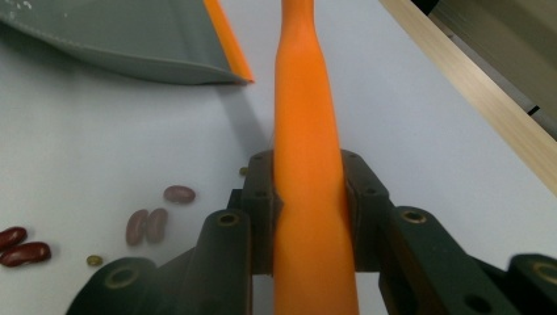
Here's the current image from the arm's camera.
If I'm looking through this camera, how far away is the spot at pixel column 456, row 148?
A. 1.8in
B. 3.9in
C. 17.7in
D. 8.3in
D.
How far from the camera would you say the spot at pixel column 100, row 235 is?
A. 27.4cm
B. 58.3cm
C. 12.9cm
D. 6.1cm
C.
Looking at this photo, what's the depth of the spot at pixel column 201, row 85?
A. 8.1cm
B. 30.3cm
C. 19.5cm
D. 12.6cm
C.
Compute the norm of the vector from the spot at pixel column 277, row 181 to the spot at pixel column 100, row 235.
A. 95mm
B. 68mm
A.
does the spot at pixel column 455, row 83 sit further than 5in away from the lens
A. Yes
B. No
A.
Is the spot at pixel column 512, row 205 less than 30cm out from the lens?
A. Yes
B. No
A.
